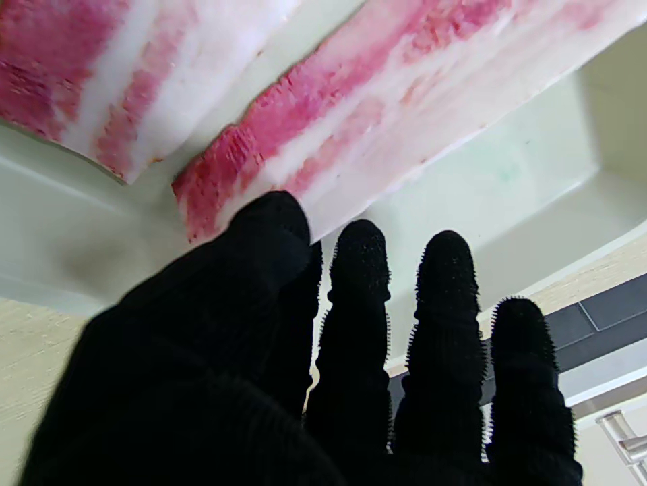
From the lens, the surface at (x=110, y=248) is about 15.4 centimetres away.
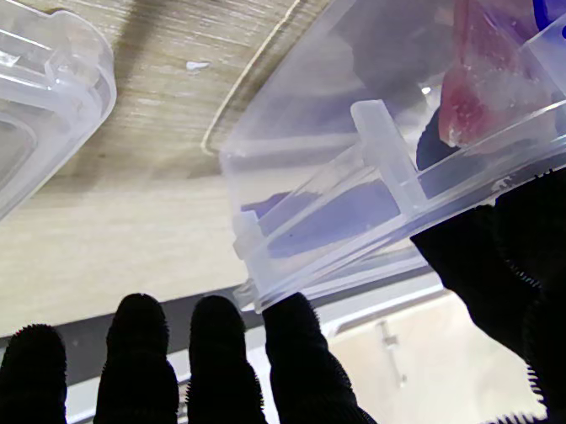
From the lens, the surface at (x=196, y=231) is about 30.0 centimetres away.
